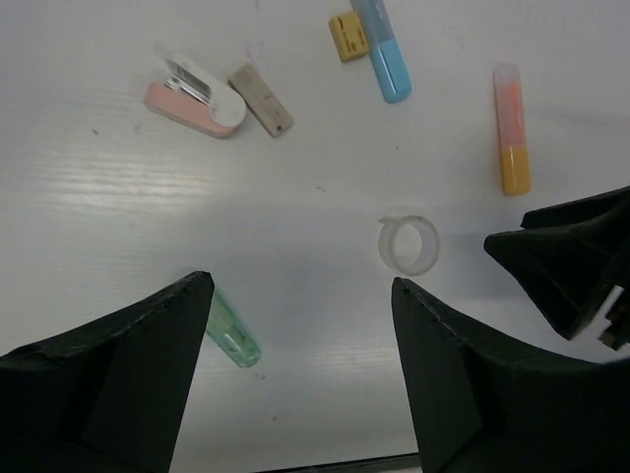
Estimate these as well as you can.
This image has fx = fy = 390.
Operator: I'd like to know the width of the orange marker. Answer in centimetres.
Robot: 2.4 centimetres
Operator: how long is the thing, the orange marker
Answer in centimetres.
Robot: 11.9 centimetres
